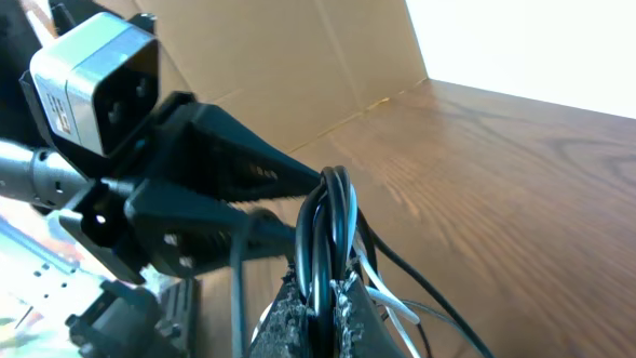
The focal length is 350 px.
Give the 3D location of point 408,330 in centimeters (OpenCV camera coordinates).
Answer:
(10.3, 17.2, 39.8)

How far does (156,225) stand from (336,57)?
2.818ft

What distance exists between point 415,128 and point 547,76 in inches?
10.54

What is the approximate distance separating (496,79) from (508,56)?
0.069m

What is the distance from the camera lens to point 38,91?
0.125 metres

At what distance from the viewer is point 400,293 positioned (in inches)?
17.54

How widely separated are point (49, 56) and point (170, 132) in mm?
71

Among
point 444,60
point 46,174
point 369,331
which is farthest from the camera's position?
point 444,60

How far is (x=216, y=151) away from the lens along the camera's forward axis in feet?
0.659

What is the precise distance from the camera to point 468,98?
0.810 meters

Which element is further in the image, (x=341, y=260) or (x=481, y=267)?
(x=481, y=267)

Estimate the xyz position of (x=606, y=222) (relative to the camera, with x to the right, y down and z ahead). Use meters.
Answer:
(0.332, 0.050, 0.404)

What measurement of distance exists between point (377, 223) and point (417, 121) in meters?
0.349

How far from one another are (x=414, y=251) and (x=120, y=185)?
0.414 m

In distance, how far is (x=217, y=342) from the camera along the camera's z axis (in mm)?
511

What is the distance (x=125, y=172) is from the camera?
16.7 cm

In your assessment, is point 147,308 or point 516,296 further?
point 147,308

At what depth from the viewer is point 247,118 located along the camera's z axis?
3.064ft

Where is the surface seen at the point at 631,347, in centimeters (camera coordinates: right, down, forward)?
(26.6, 14.3, 30.0)

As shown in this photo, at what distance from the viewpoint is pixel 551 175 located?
19.75 inches

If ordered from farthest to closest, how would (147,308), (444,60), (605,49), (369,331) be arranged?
(444,60) > (605,49) > (147,308) > (369,331)

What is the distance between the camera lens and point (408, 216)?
1.833 ft

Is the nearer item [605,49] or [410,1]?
[605,49]
